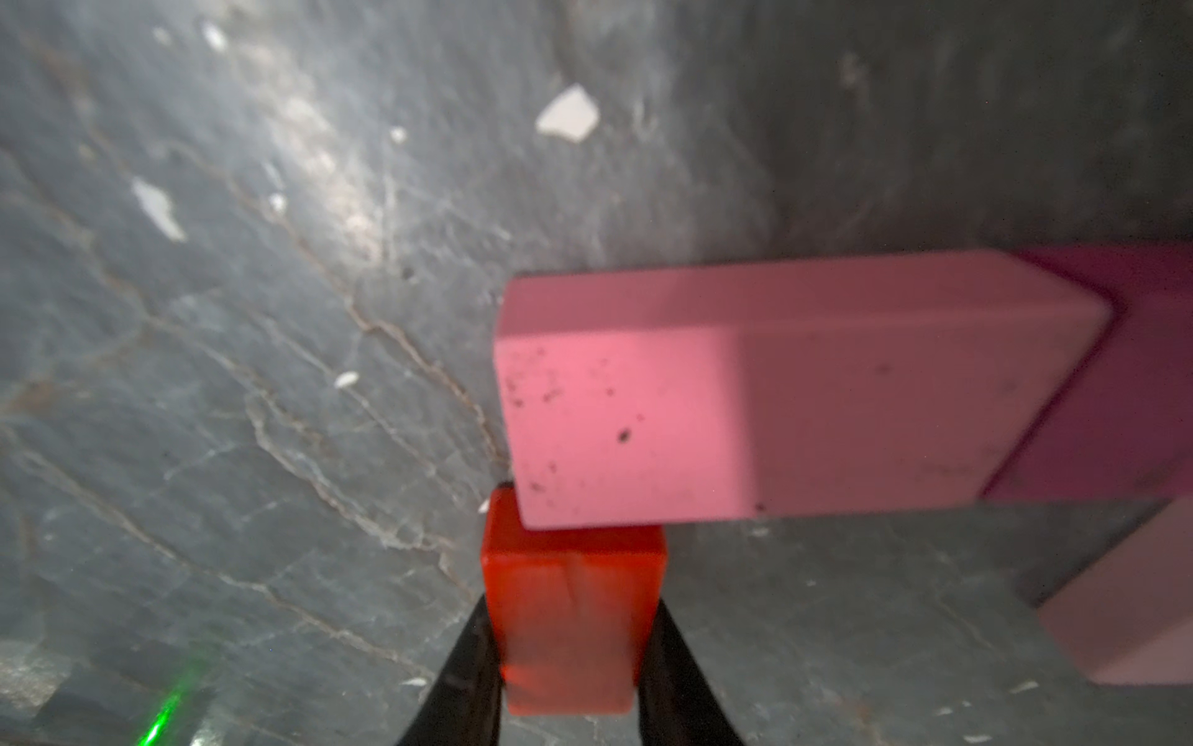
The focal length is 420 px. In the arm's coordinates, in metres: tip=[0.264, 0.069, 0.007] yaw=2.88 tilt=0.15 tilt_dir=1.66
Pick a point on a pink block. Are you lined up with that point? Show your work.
Pink block: pixel (731, 410)
Where the gripper would land: (577, 612)
Gap right in the picture: about 0.015 m
Gap up in the picture: about 0.066 m
Picture right, in the arm's axes = (cos(yaw), sin(yaw)) = (cos(2.88), sin(2.88)) = (-0.966, 0.259)
Picture up, in the arm's axes = (-sin(yaw), cos(yaw)) = (-0.259, -0.966)
Move = gap right * picture right + gap up * picture up = 0.015 * (-0.966, 0.259) + 0.066 * (-0.259, -0.966) = (-0.032, -0.060) m
Goal = tip + move = (0.264, 0.069) + (-0.032, -0.060) = (0.232, 0.009) m
Distance to move = sqrt((-0.032)^2 + (-0.060)^2) = 0.068 m
Lined up (within 0.02 m)? 0.068 >= 0.02, so no
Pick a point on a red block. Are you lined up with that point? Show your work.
Red block: pixel (573, 586)
Where the gripper would land: (577, 612)
Gap right in the picture: about -0.002 m
Gap up in the picture: about 0.030 m
Picture right, in the arm's axes = (cos(yaw), sin(yaw)) = (cos(2.88), sin(2.88)) = (-0.966, 0.259)
Picture up, in the arm's axes = (-sin(yaw), cos(yaw)) = (-0.259, -0.966)
Move = gap right * picture right + gap up * picture up = -0.002 * (-0.966, 0.259) + 0.030 * (-0.259, -0.966) = (-0.006, -0.029) m
Goal = tip + move = (0.264, 0.069) + (-0.006, -0.029) = (0.258, 0.040) m
Distance to move = sqrt((-0.006)^2 + (-0.029)^2) = 0.030 m
Lined up (within 0.02 m)? 0.030 >= 0.02, so no
